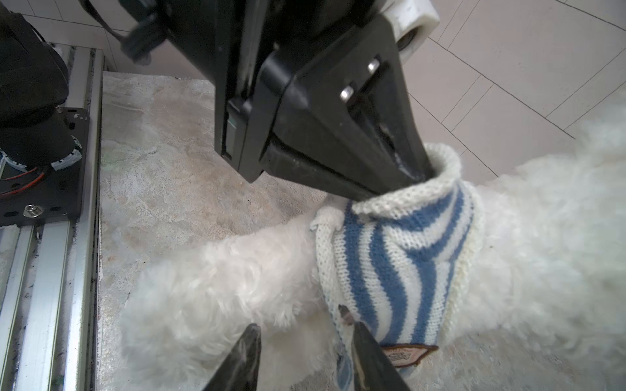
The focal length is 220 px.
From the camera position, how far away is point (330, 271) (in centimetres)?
9.2

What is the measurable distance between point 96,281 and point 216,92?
269 mm

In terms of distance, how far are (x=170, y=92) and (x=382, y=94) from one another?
1.650ft

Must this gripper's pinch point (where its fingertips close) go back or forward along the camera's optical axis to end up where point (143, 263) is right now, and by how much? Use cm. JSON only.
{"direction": "forward", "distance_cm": 16.5}

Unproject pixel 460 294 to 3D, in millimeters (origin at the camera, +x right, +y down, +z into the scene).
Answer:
(72, 35, 99)

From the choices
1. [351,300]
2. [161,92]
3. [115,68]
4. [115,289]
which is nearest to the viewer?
[351,300]

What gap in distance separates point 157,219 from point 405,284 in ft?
1.020

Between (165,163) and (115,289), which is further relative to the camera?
(165,163)

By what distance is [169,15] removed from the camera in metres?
0.079

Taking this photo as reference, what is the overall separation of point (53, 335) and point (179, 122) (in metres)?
0.335

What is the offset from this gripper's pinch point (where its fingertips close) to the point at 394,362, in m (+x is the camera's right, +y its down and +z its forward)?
(0.048, 0.021, 0.016)

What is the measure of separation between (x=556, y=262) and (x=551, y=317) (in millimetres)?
23

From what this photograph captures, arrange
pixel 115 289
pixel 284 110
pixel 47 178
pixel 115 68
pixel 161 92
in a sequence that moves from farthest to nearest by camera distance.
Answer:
pixel 115 68, pixel 161 92, pixel 47 178, pixel 115 289, pixel 284 110

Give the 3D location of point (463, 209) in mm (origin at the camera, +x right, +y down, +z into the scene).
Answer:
(72, 0, 98)

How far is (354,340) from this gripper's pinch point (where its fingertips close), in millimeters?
23

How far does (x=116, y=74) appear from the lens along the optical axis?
17.26 inches

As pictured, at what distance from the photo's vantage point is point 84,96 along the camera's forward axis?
37.7 centimetres

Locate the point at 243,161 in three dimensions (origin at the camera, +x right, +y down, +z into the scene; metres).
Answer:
(-0.029, -0.022, 0.108)

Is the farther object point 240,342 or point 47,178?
point 47,178

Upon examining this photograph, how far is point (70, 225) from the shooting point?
260mm

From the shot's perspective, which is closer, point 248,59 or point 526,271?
point 248,59

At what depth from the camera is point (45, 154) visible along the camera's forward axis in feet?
0.863

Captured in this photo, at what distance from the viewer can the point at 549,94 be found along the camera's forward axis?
0.423 m

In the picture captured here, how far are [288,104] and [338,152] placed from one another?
0.024 m

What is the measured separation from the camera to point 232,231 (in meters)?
0.315

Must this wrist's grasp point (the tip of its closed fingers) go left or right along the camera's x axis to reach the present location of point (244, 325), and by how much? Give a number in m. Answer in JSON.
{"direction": "left", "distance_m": 0.026}

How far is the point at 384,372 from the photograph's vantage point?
66mm
